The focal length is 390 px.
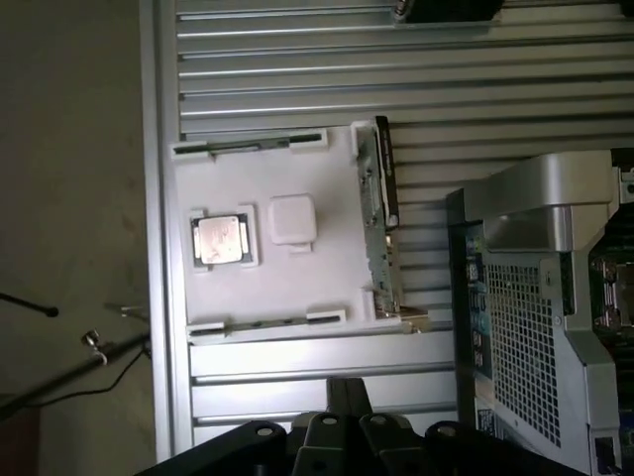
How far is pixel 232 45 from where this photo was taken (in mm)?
390

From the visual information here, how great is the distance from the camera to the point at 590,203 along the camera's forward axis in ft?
0.706

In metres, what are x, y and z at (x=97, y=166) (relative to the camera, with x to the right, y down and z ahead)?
(-0.714, -0.249, 1.263)

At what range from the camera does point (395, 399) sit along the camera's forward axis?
0.378 meters

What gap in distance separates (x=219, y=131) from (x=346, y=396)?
321mm

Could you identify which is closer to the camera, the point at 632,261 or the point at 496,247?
the point at 496,247

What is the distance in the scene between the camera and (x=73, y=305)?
4.080ft

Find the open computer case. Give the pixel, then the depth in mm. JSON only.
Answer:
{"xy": [525, 317], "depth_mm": 269}

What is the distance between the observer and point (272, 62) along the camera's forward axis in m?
0.389

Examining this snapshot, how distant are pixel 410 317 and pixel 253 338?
175 mm

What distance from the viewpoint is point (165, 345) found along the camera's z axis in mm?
381

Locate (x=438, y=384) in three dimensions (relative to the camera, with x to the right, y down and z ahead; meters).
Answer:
(0.119, 0.138, 0.378)

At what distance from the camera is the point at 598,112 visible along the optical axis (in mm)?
389

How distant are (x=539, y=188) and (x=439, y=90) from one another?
206mm

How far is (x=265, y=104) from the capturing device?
388 millimetres

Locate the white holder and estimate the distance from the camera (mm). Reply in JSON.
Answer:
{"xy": [278, 288], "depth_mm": 373}

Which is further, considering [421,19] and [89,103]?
[89,103]

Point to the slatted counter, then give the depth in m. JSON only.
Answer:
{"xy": [298, 59], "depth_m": 0.389}

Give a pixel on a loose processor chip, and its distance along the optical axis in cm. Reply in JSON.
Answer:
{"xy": [220, 239], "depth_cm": 36.1}

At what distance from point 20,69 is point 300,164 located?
56.32 inches

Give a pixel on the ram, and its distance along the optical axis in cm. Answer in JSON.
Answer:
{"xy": [383, 223], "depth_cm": 30.1}

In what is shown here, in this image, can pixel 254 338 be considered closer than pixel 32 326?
Yes
